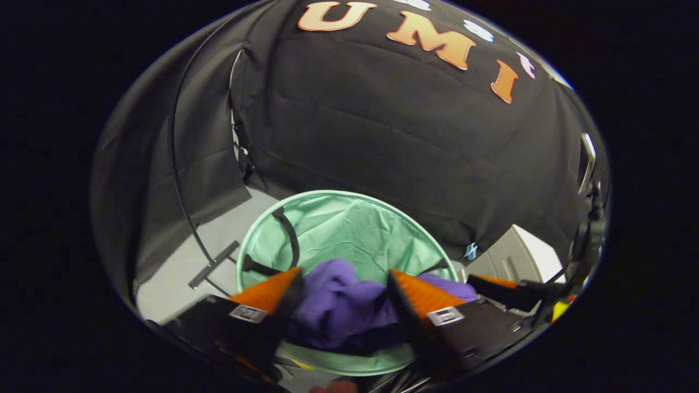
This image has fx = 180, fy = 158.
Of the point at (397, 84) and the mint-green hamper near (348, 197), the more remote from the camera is the point at (397, 84).
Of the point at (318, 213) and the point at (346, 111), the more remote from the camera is the point at (346, 111).
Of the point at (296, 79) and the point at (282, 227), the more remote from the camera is the point at (296, 79).
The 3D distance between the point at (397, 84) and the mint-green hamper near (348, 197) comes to 51.6 cm.
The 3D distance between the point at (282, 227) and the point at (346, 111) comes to 53.3 cm.
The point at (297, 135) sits 66.7 cm from the camera.
